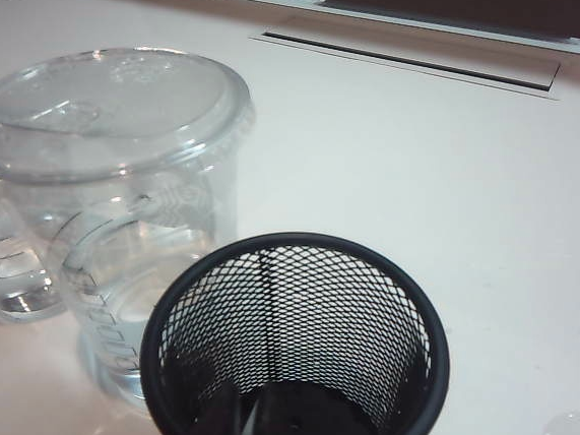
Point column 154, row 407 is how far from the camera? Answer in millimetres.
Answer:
It's about 119 mm away.
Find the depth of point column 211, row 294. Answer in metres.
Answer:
The depth is 0.164 m.
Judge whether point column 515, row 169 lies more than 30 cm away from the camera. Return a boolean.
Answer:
True
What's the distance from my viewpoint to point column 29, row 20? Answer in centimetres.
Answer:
I'd say 70.8 cm.
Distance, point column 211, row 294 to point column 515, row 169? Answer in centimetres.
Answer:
They're about 31.0 cm apart.
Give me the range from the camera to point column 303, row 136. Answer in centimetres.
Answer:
It's roughly 42.6 cm from the lens.
